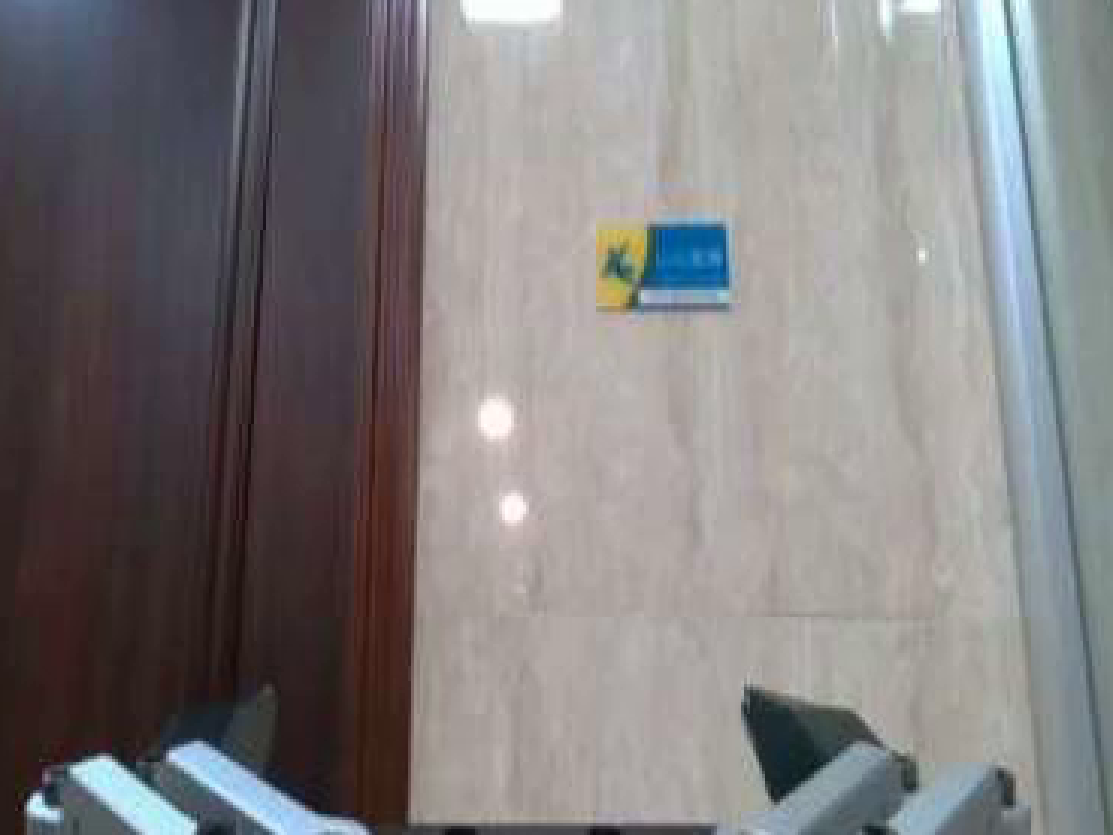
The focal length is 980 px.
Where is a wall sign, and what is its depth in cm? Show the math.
Position in the image: (654, 267)
Edges: (597, 267), (727, 267)
Size in the image = 727 - 597 = 130 px
Real size ≈ 11.2 cm
Depth = focal length · real size / size in the image = 980 · 11.2 / 130 = 84.4 cm
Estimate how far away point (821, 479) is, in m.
0.793
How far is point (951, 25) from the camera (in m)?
0.879
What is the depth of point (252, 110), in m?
1.025
